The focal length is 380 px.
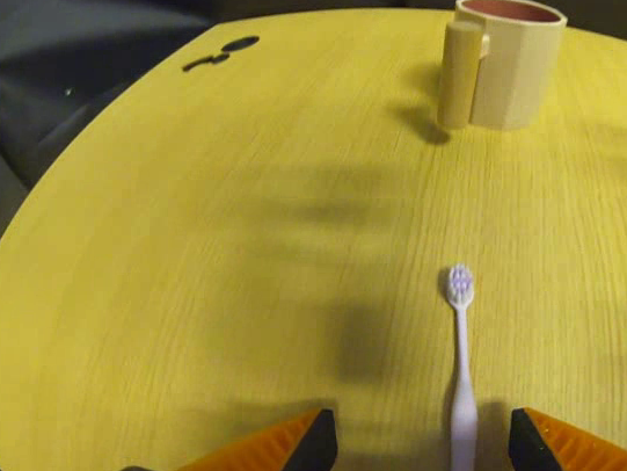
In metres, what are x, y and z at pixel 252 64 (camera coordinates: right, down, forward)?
(-0.079, -0.206, 0.362)

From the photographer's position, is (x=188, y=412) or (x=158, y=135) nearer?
(x=188, y=412)

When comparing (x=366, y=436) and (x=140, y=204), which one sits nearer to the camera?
(x=366, y=436)

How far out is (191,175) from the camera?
10.20 inches

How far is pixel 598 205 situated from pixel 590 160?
0.048 metres

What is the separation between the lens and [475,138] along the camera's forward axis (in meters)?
0.224

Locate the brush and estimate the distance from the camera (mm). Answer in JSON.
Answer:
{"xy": [458, 419], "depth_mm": 123}

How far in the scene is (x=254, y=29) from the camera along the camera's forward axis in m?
0.443

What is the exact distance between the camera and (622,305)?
0.437ft

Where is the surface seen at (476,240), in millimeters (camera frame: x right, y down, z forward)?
(83, 3, 177)

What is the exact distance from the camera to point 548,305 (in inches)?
5.73

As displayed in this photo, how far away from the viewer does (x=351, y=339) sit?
6.35 inches

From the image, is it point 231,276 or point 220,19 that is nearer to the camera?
point 231,276

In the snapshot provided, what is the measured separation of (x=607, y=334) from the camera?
0.128m

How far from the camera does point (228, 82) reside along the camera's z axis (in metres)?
0.343

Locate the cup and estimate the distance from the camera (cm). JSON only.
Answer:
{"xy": [503, 65], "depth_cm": 17.0}

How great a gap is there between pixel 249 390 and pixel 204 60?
1.368 feet

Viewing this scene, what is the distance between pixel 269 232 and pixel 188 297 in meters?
0.061

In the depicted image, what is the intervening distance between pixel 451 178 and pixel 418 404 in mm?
145
